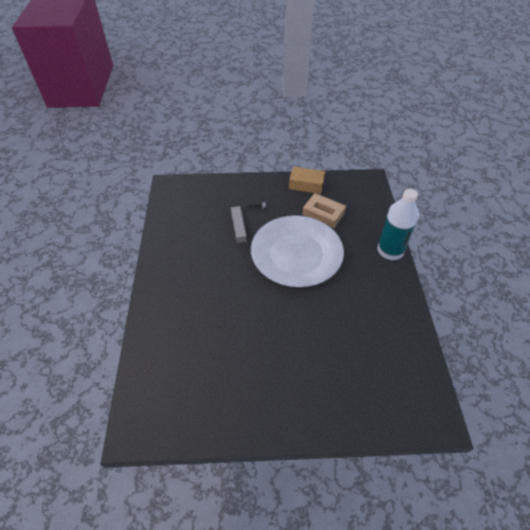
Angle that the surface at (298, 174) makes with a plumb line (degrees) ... 90
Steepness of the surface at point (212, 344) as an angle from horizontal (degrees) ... 0
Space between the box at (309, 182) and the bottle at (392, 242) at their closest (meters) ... 0.233
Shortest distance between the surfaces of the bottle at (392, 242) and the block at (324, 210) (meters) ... 0.125
